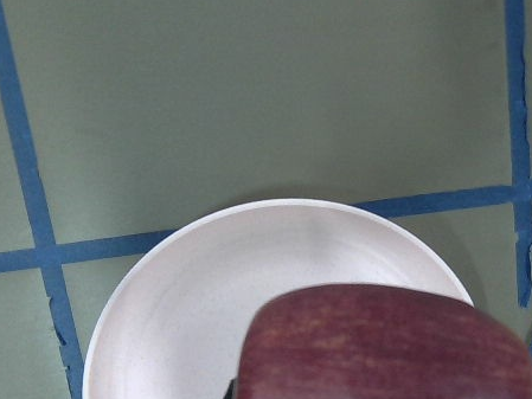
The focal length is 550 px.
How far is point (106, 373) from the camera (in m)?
0.27
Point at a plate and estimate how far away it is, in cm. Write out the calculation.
Location: (190, 330)
Edge pixels: (83, 390), (401, 227)
Apparent size = sqrt((401 - 83)^2 + (390 - 227)^2) = 357 px
Physical size: about 16.8 cm
Depth = focal length * physical size / apparent size = 550 * 16.8 / 357 = 25.9 cm
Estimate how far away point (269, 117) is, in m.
0.27
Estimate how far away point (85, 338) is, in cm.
28.3
